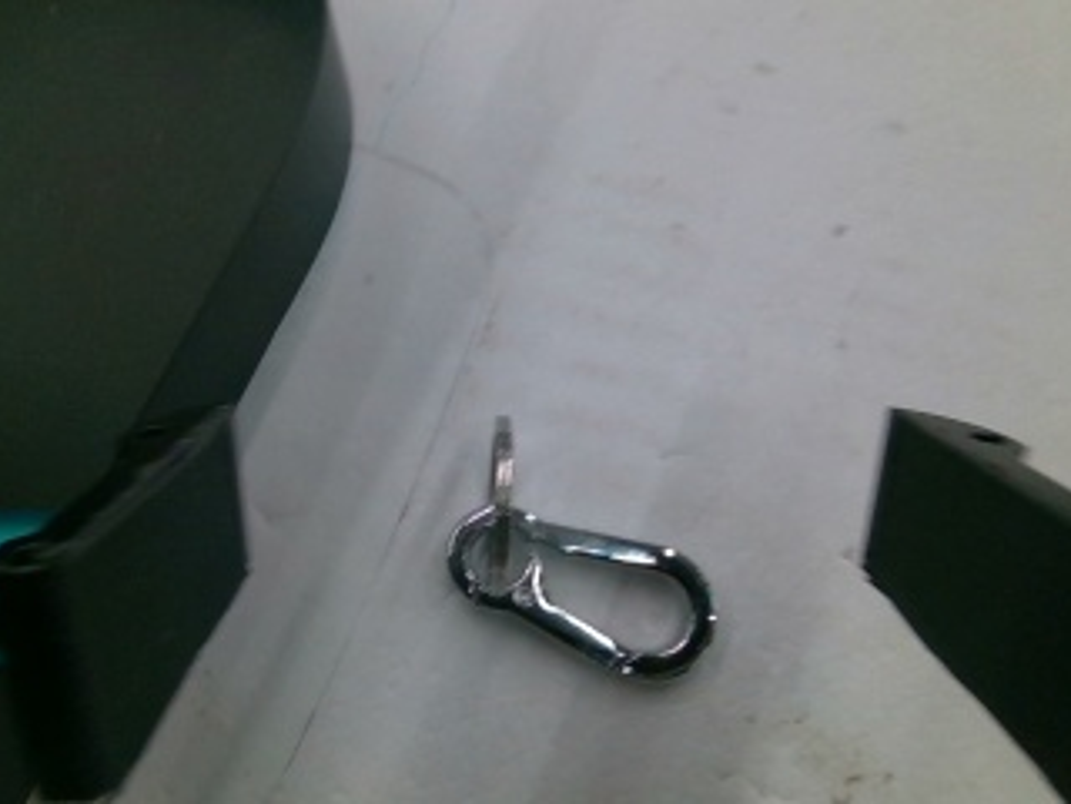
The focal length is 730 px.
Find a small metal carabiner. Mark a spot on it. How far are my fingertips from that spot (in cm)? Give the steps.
Where the fingertips would meet: at (544, 450), depth ~ 11.4 cm
Small metal carabiner: at (500, 520), depth ~ 13.3 cm
Forward = object depth - fingertip depth = 13.3 - 11.4 = 1.9 cm
Right of the fingertips ~ -0.6 cm
Down from the fingertips ~ 1.4 cm
Total distance = sqrt(forward**2 + right**2 + down**2) = sqrt(1.9**2 + (-0.6)**2 + 1.4**2) = 2.4 cm
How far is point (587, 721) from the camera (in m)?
0.128
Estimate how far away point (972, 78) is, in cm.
17.1
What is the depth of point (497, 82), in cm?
17.0
